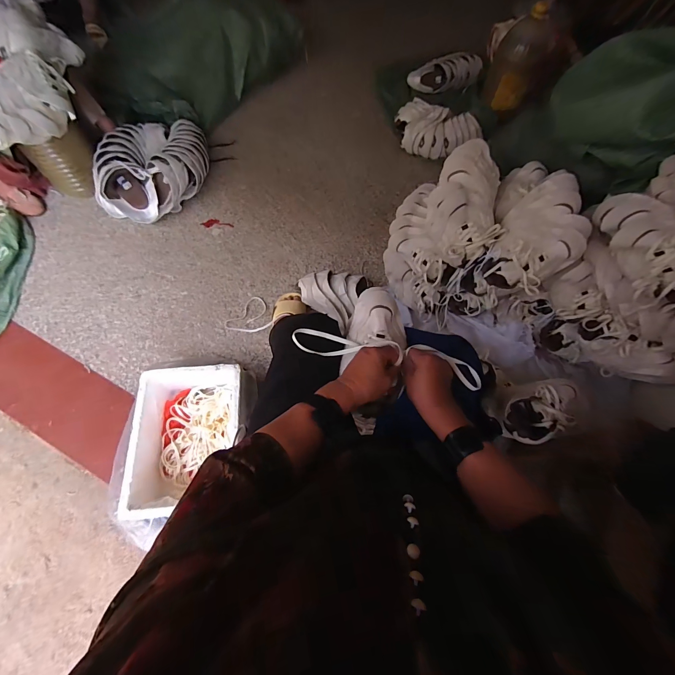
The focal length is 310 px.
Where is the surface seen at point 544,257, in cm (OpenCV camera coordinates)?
(49.7, -19.1, 75.1)

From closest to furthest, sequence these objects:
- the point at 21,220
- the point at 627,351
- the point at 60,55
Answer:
the point at 627,351
the point at 60,55
the point at 21,220

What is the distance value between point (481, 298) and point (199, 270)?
947 mm

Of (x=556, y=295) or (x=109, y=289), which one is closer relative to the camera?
(x=556, y=295)

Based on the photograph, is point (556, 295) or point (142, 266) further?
point (142, 266)

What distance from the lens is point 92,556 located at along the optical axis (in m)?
0.789

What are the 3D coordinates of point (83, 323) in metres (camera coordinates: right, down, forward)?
(-0.821, -0.044, 1.009)

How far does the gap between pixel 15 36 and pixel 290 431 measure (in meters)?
1.341

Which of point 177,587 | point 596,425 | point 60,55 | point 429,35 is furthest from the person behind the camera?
point 429,35

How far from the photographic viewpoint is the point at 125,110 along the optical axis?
1336mm

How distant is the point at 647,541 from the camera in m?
0.437

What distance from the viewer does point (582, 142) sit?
2.384 ft

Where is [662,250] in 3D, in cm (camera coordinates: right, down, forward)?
(62.6, -16.8, 60.2)

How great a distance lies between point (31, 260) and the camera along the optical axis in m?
1.099

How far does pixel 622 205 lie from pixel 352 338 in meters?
0.663

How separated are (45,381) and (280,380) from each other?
0.877 metres

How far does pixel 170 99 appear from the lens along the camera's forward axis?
1365 millimetres

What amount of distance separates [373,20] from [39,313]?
2.118 m

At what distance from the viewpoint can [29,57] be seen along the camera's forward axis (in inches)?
33.68

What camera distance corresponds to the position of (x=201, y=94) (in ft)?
4.469

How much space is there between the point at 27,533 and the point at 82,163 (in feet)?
3.877

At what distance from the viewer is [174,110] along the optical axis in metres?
1.325

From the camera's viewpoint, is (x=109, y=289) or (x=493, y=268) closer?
(x=493, y=268)
